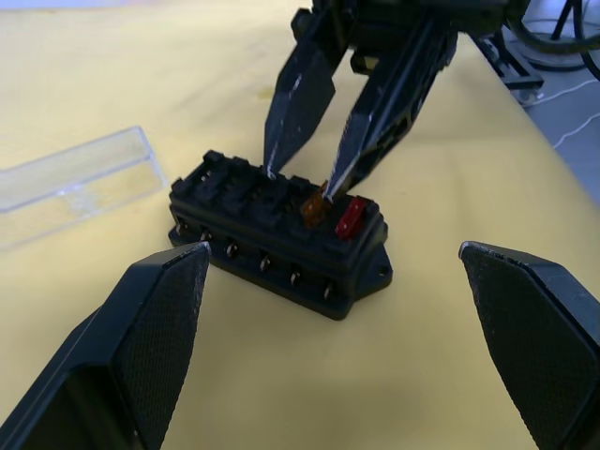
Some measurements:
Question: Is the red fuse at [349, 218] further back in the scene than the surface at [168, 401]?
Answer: Yes

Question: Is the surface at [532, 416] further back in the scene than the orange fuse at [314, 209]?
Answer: No

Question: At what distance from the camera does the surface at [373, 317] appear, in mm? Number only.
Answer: 148

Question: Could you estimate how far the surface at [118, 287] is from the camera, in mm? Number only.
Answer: 70

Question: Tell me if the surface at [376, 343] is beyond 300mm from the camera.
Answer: No

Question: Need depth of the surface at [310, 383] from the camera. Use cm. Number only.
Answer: 13.1

